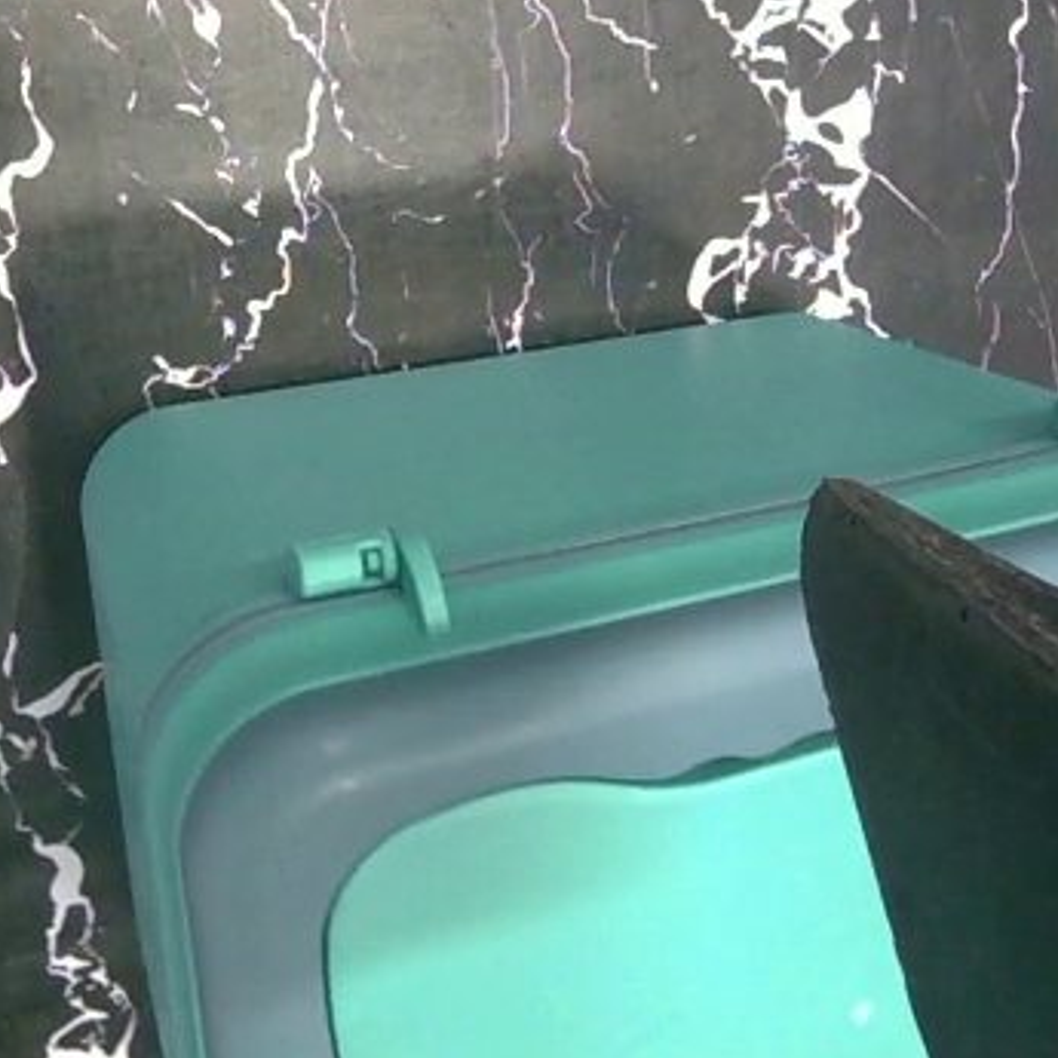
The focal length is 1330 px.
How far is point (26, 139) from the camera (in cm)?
28.6
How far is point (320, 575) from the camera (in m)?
0.192
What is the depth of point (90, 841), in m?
0.331
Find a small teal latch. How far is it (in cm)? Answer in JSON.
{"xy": [348, 565], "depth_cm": 19.3}
